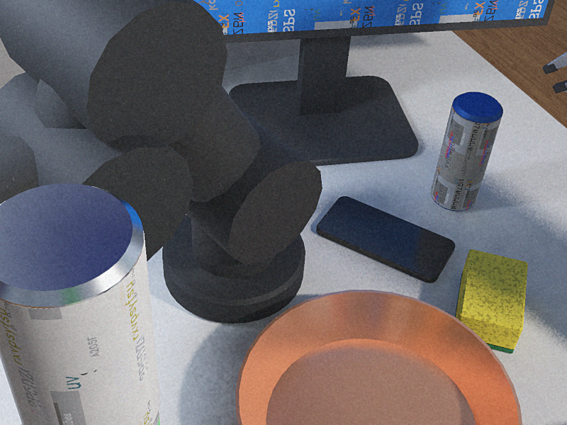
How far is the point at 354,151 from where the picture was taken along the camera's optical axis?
0.950 meters

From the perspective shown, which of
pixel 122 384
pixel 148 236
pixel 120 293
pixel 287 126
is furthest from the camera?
pixel 287 126

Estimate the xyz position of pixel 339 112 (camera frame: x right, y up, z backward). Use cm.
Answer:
(7.2, 12.8, -100.5)

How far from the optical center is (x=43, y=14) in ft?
1.641

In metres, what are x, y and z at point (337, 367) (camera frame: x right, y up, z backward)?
(0.050, -0.144, -0.729)

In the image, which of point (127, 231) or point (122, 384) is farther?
point (122, 384)

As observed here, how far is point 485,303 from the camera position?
2.454ft

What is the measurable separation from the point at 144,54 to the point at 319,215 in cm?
42.4

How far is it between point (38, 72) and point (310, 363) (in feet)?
1.198

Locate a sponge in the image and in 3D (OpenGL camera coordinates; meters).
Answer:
[493, 298], at (0.202, -0.083, -0.753)

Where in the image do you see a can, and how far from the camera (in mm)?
[466, 150], 832 mm

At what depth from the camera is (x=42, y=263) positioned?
290 mm

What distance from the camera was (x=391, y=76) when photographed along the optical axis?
1.090 m

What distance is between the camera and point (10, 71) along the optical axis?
0.932 metres

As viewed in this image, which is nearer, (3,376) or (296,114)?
(3,376)

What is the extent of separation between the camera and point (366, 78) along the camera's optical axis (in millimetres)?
1065

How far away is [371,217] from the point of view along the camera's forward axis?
87.1cm

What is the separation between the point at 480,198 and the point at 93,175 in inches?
21.56

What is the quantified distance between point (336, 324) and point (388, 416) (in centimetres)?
9.9
